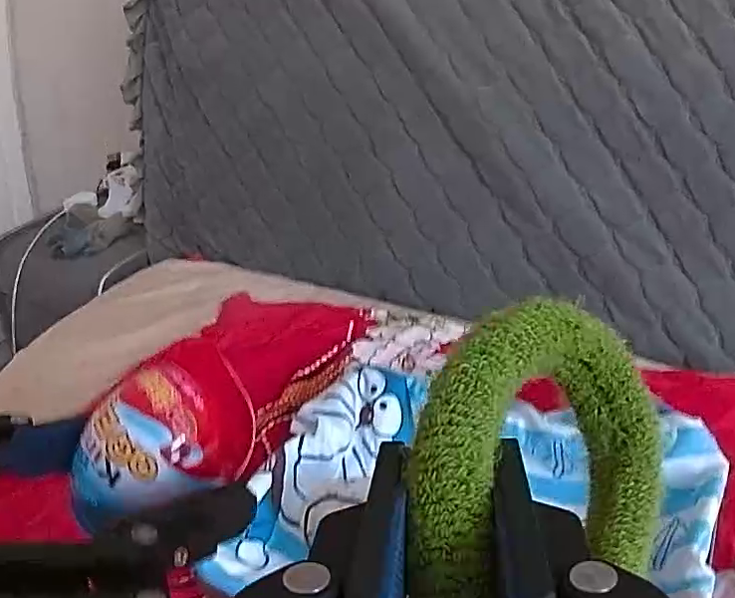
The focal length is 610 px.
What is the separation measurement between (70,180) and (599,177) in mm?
1322

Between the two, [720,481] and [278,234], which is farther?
[278,234]

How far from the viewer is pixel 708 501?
0.34 m

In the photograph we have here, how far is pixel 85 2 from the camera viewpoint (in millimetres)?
1196

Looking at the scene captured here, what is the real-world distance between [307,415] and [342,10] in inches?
18.85

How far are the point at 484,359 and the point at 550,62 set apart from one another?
0.57 metres

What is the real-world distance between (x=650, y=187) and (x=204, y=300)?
537 mm

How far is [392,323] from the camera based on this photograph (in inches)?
25.57

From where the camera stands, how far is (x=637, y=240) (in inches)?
23.40

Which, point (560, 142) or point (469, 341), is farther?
point (560, 142)

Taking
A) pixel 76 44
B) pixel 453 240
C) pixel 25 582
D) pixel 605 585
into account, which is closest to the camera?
pixel 605 585

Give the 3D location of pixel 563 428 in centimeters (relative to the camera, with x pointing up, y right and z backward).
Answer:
(-9.8, 14.6, -43.7)

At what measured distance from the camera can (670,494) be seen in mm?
376

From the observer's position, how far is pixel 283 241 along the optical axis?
805 mm

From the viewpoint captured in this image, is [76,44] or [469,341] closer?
[469,341]

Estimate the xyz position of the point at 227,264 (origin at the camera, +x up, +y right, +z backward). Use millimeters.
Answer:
(47, -197, -842)

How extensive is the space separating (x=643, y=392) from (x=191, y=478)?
0.419 ft

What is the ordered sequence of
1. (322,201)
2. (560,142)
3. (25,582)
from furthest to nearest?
(322,201), (560,142), (25,582)

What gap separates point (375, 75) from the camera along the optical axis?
0.68m

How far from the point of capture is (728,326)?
56.9 centimetres

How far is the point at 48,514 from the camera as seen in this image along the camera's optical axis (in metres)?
0.43

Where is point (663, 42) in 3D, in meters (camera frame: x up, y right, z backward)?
(0.262, 0.291, -0.525)

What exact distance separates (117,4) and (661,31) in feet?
3.72
